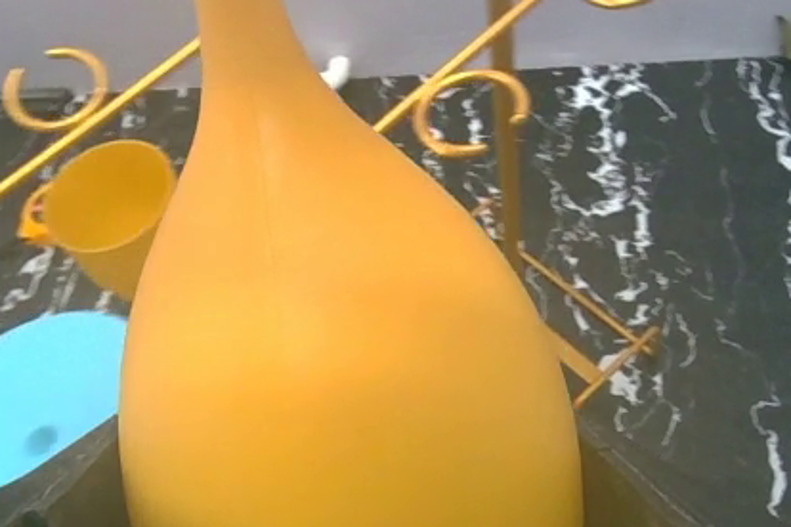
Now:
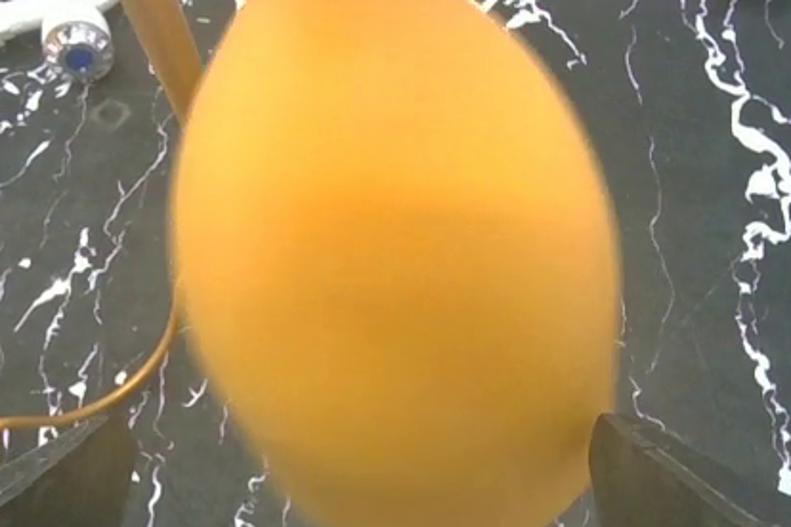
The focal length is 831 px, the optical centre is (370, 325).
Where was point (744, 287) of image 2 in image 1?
[790, 260]
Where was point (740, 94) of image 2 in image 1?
[784, 135]
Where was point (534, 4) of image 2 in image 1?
[636, 79]
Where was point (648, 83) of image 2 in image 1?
[718, 129]
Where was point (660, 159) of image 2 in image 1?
[729, 180]
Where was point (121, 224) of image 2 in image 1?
hidden
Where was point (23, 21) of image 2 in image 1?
hidden
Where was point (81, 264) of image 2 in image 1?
hidden
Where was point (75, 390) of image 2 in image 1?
hidden
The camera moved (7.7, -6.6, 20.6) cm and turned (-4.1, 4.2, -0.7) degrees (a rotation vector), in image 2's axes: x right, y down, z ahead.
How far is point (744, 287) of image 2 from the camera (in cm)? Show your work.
Same point in image 1: (790, 260)
Lens distortion: small
Corrected for the turn = (790, 260) rotated by (4.1, -4.2, 0.7) degrees = (720, 208)
Disparity in y = 208 - 287 = -79 px
Pixels from centre = 208 - 325 = -117 px
Depth = (focal length × move down - pixels from centre × move ahead) / disparity = (831 × (-6.6) - (-117) × 20.6) / (-79) = (-5484.6 - (-2410.2)) / (-79) = -3074.4 / (-79) = 38.9 cm
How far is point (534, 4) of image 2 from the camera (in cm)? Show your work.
Same point in image 1: (636, 79)
Lens distortion: small
Corrected for the turn = (636, 79) rotated by (4.1, -4.2, 0.7) degrees = (579, 22)
Disparity in x = 579 - 534 = 45 px
Pixels from centre = 579 - 370 = 209 px
Depth = (focal length × move right - pixels from centre × move ahead) / disparity = (831 × 7.7 - 209 × 20.6) / 45 = (6398.7 - 4305.4) / 45 = 2093.3 / 45 = 46.5 cm
